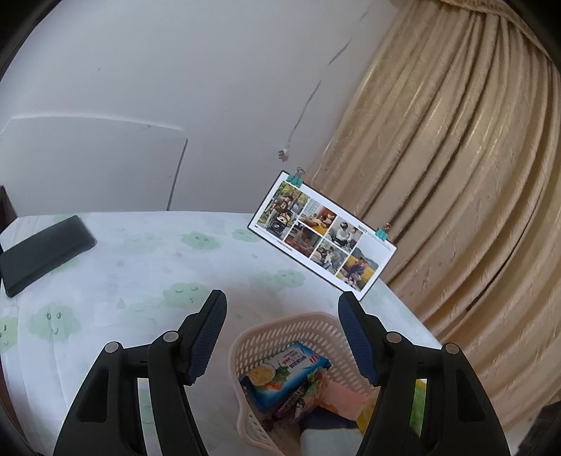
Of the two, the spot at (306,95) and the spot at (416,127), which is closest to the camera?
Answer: spot at (416,127)
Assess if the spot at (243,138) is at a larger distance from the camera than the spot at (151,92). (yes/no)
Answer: yes
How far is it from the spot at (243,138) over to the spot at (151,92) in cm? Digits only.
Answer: 43.2
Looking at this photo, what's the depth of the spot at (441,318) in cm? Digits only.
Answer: 66.8
